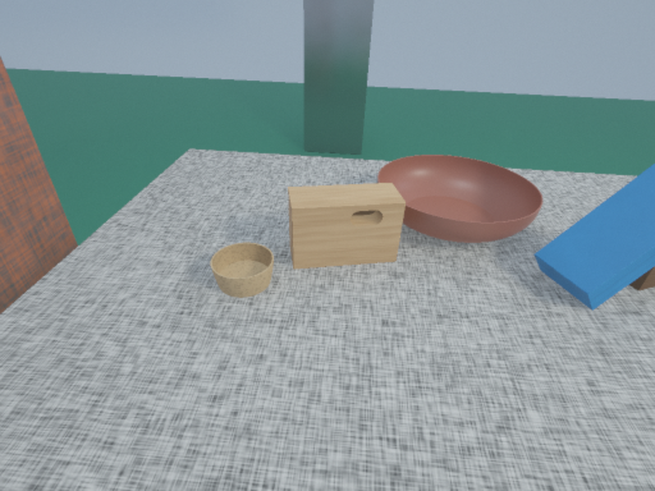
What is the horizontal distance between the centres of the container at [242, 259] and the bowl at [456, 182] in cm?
23.7 cm
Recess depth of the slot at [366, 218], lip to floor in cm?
1.8 cm
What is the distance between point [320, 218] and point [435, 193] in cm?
21.1 cm
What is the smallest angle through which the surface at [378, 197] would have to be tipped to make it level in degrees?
1 deg
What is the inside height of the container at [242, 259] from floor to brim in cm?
1.7 cm
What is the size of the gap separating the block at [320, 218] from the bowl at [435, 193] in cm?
0.7 cm
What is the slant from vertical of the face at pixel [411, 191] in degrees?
60 deg
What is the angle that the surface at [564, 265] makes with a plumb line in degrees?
51 deg
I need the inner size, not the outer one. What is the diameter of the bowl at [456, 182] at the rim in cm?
16.4 cm
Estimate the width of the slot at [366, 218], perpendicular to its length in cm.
1.5 cm
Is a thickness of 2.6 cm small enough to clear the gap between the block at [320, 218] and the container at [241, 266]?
nope
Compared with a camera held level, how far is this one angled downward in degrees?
34 deg
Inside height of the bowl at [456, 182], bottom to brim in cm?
4.0 cm
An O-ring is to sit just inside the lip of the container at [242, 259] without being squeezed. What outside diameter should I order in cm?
4.8 cm
